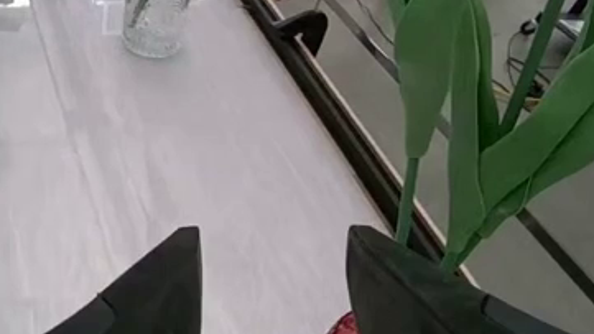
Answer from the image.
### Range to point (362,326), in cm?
about 9.6 cm

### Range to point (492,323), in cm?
about 6.9 cm

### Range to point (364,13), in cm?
about 268.9 cm

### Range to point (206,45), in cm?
about 59.6 cm

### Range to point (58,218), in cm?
about 37.9 cm

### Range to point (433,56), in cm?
about 16.3 cm

